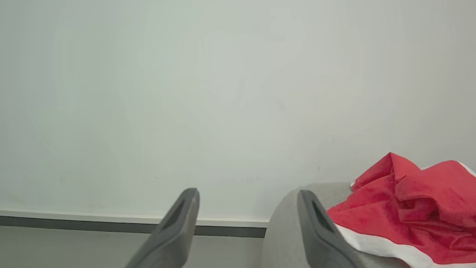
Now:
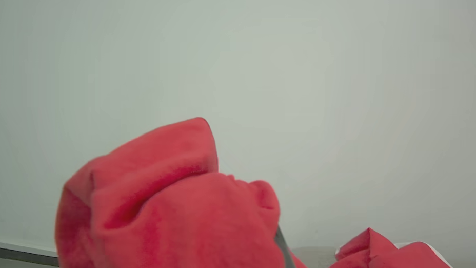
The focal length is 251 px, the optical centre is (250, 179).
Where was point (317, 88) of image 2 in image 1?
[321, 5]
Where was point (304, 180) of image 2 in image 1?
[310, 116]
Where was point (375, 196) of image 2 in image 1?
[386, 129]
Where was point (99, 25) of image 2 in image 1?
out of view
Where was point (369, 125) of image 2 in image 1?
[381, 47]
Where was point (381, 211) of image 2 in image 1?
[392, 146]
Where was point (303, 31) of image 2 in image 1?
out of view
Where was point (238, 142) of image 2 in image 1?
[235, 78]
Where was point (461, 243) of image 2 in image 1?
hidden
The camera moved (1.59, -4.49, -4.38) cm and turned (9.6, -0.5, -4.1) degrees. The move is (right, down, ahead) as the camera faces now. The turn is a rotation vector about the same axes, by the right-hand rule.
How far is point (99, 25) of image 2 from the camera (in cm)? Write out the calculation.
In image 1: out of view, so can't triangulate
Depth ≈ 63.5 cm
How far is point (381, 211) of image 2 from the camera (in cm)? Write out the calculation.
In image 1: (392, 146)
Lens distortion: small
With the camera's turn undone = (392, 146) rotated by (-9.6, 0.5, 4.1) degrees = (395, 198)
Shift in x = 395 − 381 = 14 px
Pixels from centre = 395 − 250 = 145 px
Depth = (focal length × move right − pixels from centre × move ahead) / shift = (251 × 1.59 − 145 × (-4.38)) / 14 = (399.09 − (-635.1)) / 14 = 1034.19 / 14 = 73.9 cm
